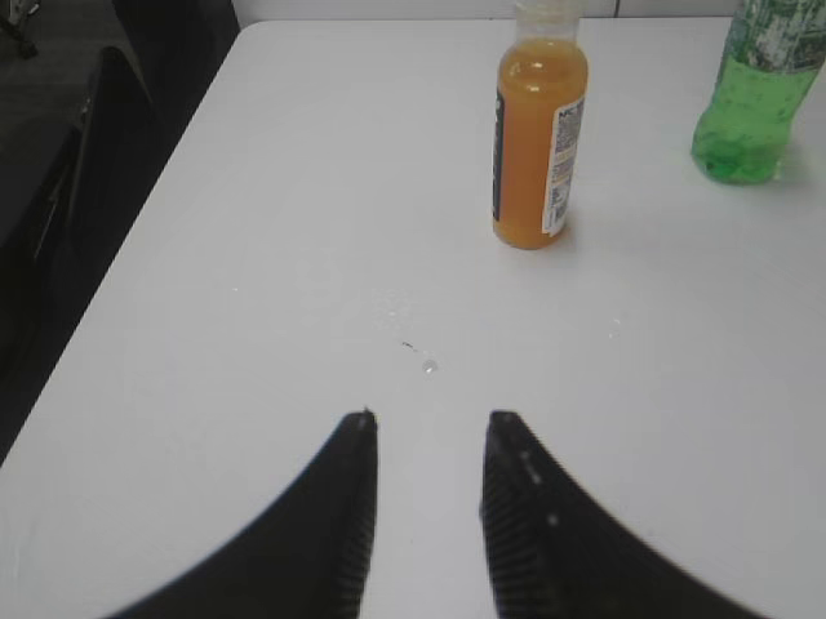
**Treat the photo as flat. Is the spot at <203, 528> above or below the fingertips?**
below

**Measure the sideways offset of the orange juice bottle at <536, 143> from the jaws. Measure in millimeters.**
right 66 millimeters

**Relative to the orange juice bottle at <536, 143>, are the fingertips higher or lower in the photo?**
lower

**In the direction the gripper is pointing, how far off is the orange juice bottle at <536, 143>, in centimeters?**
27.7 centimeters

